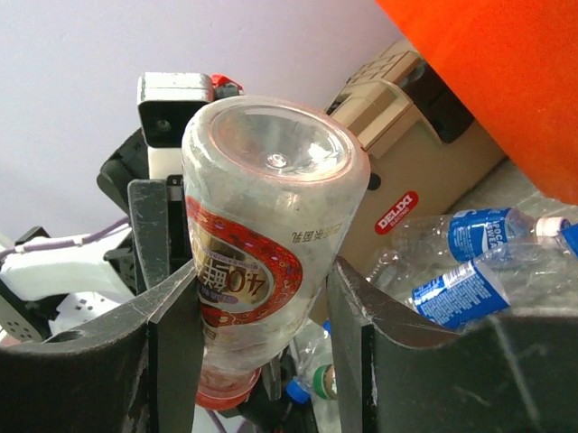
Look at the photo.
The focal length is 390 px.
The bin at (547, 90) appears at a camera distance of 31.9 cm.
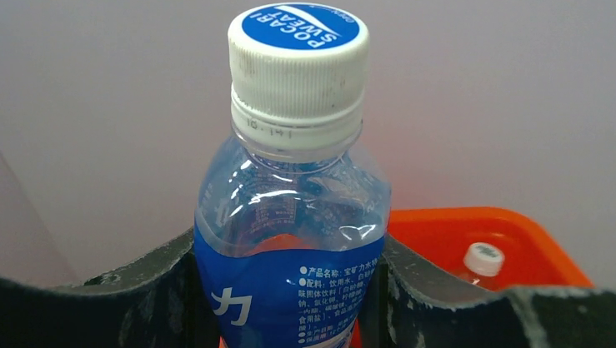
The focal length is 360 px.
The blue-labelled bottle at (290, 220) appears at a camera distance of 8.5 cm.
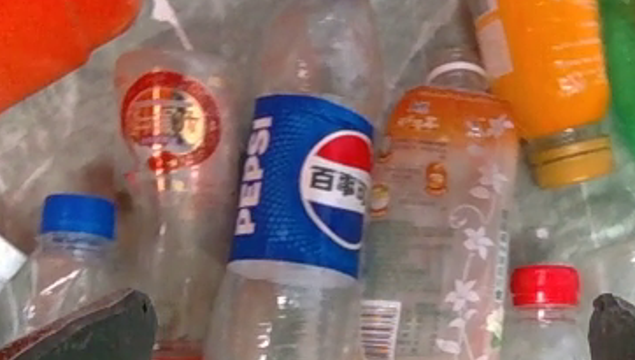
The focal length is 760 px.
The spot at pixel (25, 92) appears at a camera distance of 38.5 cm.
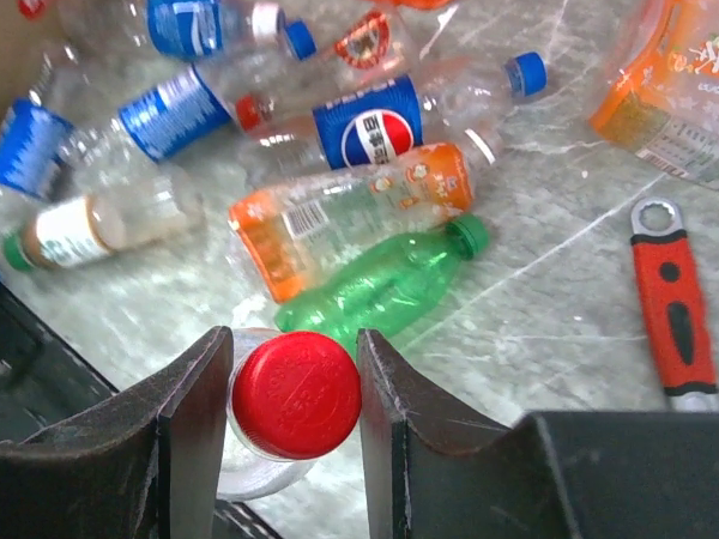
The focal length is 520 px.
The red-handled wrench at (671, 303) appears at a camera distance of 35.5 cm.
